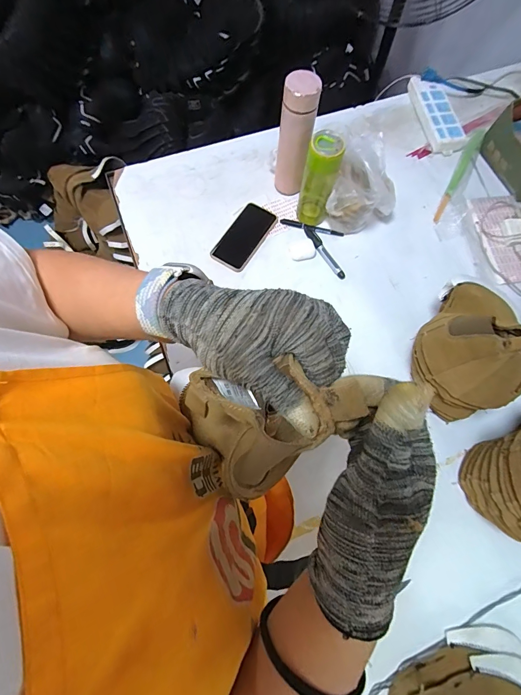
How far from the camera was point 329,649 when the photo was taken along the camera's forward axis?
8.56 inches

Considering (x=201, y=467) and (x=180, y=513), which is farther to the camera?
(x=201, y=467)

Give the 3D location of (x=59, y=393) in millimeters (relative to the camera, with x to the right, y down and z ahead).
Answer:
(-124, 28, 213)

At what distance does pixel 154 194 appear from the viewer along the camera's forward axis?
2.663 feet

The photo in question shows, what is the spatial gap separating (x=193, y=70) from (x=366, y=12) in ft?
2.428

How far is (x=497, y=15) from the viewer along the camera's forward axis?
1.084 m

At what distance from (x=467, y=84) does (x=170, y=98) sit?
102.0 cm

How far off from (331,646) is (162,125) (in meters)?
1.556

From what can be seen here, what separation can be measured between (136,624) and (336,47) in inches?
78.97

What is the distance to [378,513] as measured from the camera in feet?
0.605

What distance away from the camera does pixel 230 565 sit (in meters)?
0.268

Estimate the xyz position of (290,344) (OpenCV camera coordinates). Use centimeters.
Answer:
(2.0, -0.2, 22.5)

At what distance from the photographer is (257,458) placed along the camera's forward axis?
281 mm

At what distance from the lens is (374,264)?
769 millimetres

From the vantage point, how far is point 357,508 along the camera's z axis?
0.619 feet

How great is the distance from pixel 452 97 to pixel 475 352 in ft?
2.828

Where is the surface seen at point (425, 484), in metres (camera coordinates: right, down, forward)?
(0.094, 0.078, 0.197)

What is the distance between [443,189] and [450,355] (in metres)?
0.547

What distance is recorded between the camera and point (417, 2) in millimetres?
1071

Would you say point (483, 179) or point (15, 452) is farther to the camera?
point (483, 179)

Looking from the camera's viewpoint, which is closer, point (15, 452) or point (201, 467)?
point (15, 452)

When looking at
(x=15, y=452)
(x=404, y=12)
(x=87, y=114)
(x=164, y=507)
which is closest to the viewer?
(x=15, y=452)

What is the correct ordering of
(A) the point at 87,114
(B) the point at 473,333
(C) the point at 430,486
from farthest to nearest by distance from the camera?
(A) the point at 87,114
(B) the point at 473,333
(C) the point at 430,486
